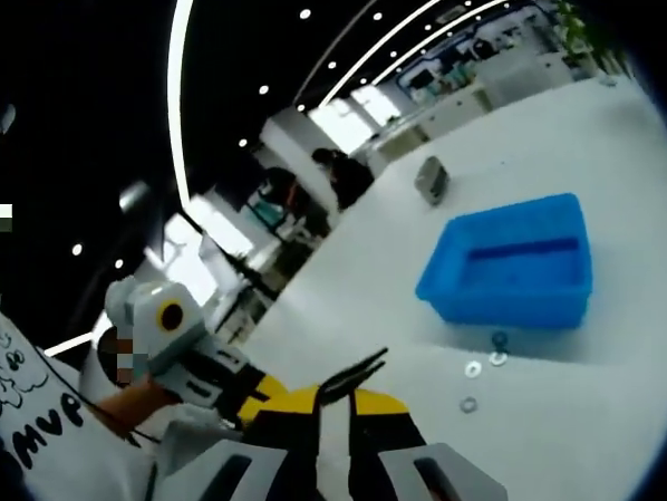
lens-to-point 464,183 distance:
43.1 centimetres
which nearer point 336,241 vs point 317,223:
Point 336,241
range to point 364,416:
7.0 centimetres
